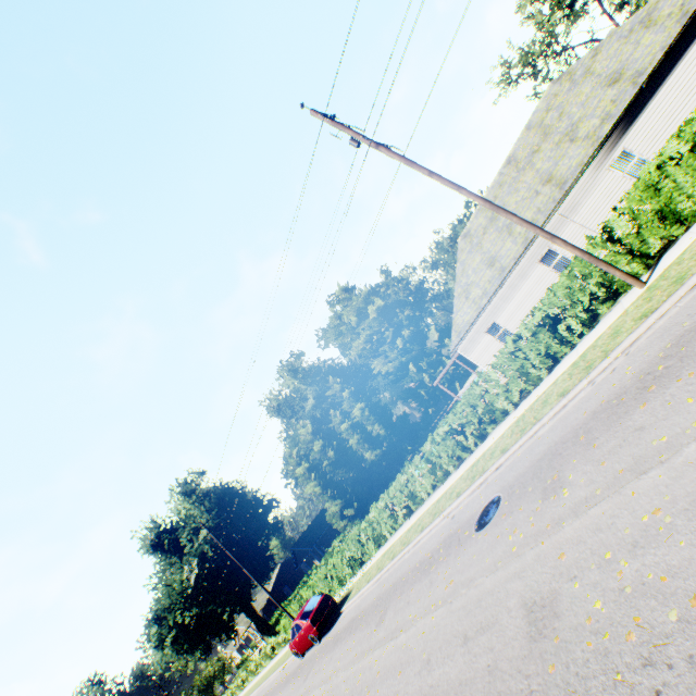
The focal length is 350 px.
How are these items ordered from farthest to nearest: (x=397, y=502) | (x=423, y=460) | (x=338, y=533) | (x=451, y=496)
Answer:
(x=338, y=533) > (x=397, y=502) > (x=423, y=460) > (x=451, y=496)

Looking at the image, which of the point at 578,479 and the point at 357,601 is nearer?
the point at 578,479

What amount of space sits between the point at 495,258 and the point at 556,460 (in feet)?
54.3

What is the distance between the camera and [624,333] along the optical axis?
8.41 m

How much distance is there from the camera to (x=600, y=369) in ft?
27.8

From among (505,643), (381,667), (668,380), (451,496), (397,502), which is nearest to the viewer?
(505,643)

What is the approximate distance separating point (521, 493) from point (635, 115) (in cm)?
1786

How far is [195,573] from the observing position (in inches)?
1566

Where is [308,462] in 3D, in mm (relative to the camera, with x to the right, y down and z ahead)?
(-4595, 13280, 40281)

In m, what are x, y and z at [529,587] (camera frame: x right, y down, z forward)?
(2.81, 3.73, 5.41)

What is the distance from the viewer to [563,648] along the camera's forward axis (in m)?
4.07

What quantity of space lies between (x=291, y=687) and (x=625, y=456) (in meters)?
20.1

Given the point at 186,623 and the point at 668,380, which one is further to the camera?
the point at 186,623

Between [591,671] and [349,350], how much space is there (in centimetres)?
7294

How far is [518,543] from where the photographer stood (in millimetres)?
6609

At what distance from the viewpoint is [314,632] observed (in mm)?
17969

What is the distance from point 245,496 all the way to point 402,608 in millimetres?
52319

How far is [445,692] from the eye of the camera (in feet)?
18.3

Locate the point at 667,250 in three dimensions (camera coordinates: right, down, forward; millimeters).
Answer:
(8799, -2683, 9594)

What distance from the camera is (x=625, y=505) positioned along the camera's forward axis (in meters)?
4.70

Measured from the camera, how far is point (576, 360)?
10.3 metres

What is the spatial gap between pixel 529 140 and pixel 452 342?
12.9 metres

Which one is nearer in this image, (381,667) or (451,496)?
(381,667)
